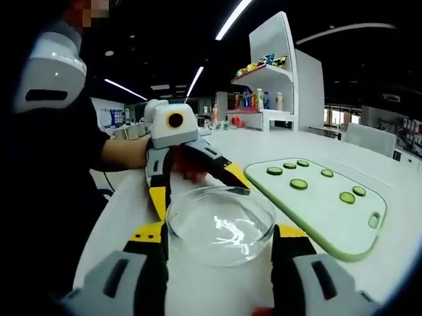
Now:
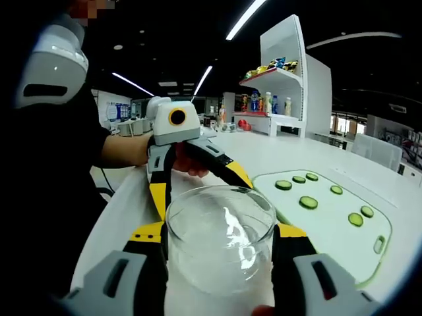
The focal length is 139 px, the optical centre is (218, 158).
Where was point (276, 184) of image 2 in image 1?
[267, 170]
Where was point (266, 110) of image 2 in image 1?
[258, 106]
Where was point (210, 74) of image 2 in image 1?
[202, 74]
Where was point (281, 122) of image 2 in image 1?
[273, 117]
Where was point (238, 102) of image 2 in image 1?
[230, 100]
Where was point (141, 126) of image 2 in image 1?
[136, 131]
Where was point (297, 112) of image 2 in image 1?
[289, 106]
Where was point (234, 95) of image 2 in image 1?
[226, 94]
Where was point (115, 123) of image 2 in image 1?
[110, 129]
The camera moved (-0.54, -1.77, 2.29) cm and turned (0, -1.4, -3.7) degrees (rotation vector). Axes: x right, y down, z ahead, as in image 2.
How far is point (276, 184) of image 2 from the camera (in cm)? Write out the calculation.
Match in image 1: (267, 170)
Lens distortion: too large to triangulate
Depth by eye ≈ 24.5 cm
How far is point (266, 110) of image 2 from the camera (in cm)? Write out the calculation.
Match in image 1: (258, 106)
Lens distortion: too large to triangulate
Depth by eye ≈ 102.9 cm
